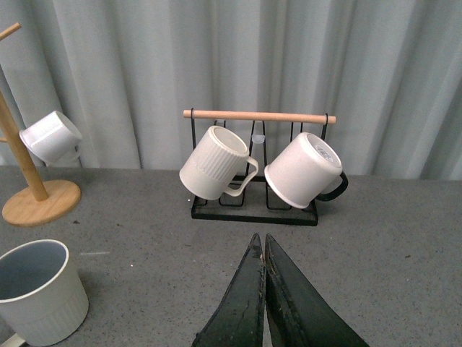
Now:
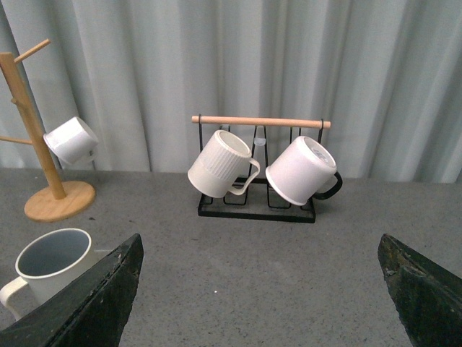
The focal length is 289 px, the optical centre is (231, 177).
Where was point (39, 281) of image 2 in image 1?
[7, 305]
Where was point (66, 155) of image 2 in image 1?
[44, 154]
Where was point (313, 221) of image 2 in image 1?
[316, 224]
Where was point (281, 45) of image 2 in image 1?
[281, 32]
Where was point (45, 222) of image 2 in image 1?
[24, 226]
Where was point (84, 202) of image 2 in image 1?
[68, 203]
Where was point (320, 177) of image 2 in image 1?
[324, 178]
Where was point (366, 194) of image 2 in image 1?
[371, 193]
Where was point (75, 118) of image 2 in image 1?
[54, 113]
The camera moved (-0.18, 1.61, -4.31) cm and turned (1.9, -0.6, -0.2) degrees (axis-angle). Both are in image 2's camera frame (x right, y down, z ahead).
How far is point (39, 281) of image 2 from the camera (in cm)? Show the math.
Same point in image 1: (7, 305)
Lens distortion: small
Corrected for the turn = (7, 305) rotated by (-1.9, 0.6, 0.2) degrees = (8, 315)
Disparity in y = 315 - 281 = 34 px
Pixels from centre = 315 - 177 = 138 px
Depth = (focal length × move down - pixels from centre × move ahead) / disparity = (289 × 1.61 - 138 × (-4.31)) / 34 = (465.29 - (-594.78)) / 34 = 1060.07 / 34 = 31.2 cm
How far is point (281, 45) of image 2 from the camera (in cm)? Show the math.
Same point in image 1: (281, 32)
Lens distortion: small
Corrected for the turn = (281, 32) rotated by (-1.9, 0.6, 0.2) degrees = (284, 44)
Disparity in x = 284 - 281 = 3 px, too small to triangulate
Depth by eye ≈ 57.6 cm
